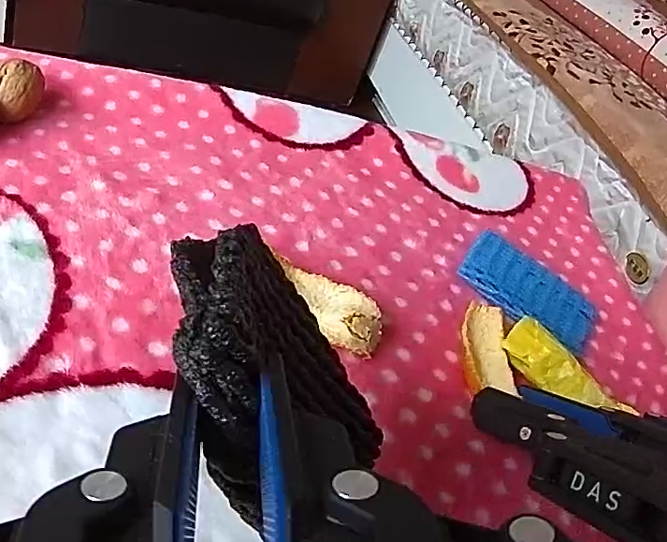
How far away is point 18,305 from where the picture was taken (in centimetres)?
20.3

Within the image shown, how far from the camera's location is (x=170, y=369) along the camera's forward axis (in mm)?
212

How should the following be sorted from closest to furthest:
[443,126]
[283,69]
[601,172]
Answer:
[601,172] → [443,126] → [283,69]

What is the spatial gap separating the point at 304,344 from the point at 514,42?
0.94m

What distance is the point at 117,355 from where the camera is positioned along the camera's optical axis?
20.7 centimetres

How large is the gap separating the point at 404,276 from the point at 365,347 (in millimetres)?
65

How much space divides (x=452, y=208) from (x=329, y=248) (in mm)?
111

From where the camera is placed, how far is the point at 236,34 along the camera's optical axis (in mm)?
1280

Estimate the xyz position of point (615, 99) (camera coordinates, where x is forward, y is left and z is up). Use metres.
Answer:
(0.775, -0.438, 0.244)

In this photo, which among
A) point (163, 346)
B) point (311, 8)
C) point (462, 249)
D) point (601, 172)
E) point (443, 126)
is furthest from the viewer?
point (311, 8)

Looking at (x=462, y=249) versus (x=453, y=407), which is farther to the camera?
(x=462, y=249)

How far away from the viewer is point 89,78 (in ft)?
1.03

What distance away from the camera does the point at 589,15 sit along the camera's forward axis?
3.427 ft

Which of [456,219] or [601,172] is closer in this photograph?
[456,219]

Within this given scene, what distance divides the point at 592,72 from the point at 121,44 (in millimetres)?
1048

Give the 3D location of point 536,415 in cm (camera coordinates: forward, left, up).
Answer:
(20.8, -7.9, -5.5)

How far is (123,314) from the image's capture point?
0.727ft

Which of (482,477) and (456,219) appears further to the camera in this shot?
(456,219)

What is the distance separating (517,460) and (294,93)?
1.34 m

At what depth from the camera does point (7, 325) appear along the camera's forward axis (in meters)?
0.20

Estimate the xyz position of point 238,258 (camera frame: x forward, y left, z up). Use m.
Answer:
(0.130, 0.022, 0.003)

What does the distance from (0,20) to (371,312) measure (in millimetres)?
1392

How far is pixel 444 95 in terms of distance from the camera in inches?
44.68
